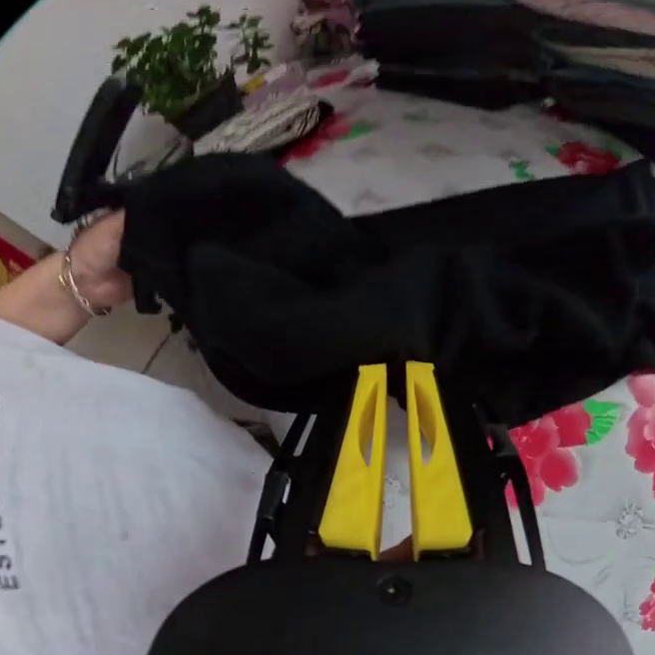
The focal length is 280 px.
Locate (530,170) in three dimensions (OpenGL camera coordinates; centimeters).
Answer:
(26.6, 23.6, -29.8)

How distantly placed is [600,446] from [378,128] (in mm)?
585

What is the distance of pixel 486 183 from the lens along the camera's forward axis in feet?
1.043

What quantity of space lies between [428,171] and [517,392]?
32.6 centimetres

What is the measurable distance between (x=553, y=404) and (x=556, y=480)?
0.067m

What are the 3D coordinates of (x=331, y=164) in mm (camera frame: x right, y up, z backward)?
(-4, 279, -451)

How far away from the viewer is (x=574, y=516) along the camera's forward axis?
0.437 ft

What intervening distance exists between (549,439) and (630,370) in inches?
4.38

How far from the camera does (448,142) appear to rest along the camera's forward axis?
0.378 m

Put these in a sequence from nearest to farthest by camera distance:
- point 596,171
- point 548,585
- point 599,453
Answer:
point 548,585, point 599,453, point 596,171

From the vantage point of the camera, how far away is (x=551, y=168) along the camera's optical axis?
28.8 centimetres

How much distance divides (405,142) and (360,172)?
101 mm

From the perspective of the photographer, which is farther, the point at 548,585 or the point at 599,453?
the point at 599,453

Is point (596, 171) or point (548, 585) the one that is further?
point (596, 171)

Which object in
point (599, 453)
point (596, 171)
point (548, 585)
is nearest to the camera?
point (548, 585)

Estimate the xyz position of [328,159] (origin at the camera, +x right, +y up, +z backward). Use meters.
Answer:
(-0.010, 0.297, -0.463)

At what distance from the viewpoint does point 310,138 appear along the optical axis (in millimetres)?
528

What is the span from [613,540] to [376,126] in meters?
0.684

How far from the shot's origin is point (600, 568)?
3.82 inches

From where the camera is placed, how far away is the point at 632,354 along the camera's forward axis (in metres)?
0.157

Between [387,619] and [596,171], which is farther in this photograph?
[596,171]

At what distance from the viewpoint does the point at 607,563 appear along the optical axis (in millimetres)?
96

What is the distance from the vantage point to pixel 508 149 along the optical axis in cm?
33.0
